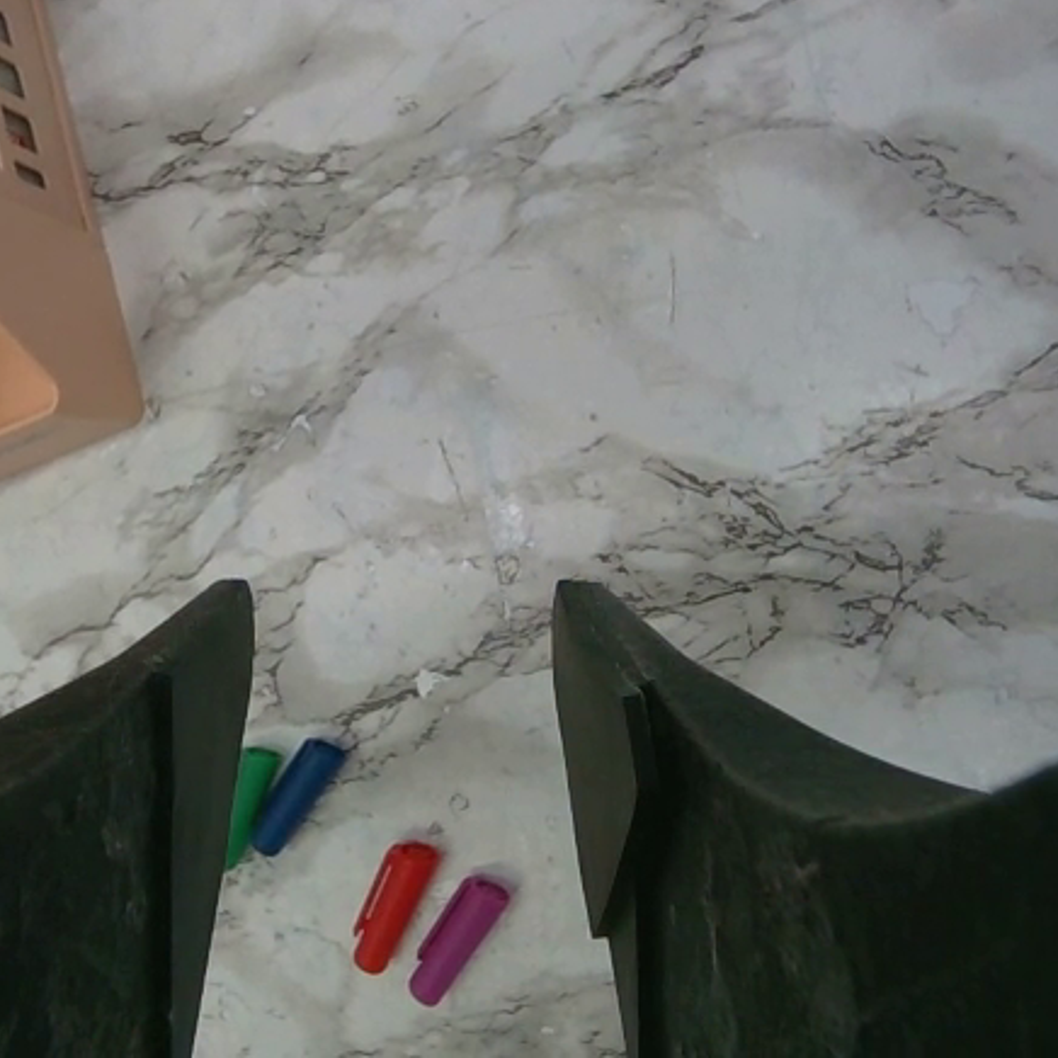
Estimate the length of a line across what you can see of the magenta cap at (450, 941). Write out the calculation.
True span: about 4.4 cm
Edge pixels: (413, 995), (496, 878)
Span in the image = sqrt((496 - 413)^2 + (995 - 878)^2) = 143 px
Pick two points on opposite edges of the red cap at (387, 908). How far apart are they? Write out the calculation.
True span: about 4.3 cm
Edge pixels: (359, 966), (421, 842)
Span in the image = sqrt((421 - 359)^2 + (966 - 842)^2) = 139 px
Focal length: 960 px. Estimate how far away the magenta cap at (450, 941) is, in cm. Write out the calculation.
Depth = focal length * true span / span in the image = 960 * 4.4 / 143 = 29.5 cm
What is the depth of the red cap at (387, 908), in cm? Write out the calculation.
Depth = focal length * true span / span in the image = 960 * 4.3 / 139 = 29.7 cm
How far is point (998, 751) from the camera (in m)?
0.24
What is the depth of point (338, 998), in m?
0.30
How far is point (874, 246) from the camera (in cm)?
25.1
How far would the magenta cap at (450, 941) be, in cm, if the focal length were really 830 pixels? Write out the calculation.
Depth = focal length * true span / span in the image = 830 * 4.4 / 143 = 25.5 cm
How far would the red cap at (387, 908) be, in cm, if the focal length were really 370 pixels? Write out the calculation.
Depth = focal length * true span / span in the image = 370 * 4.3 / 139 = 11.4 cm
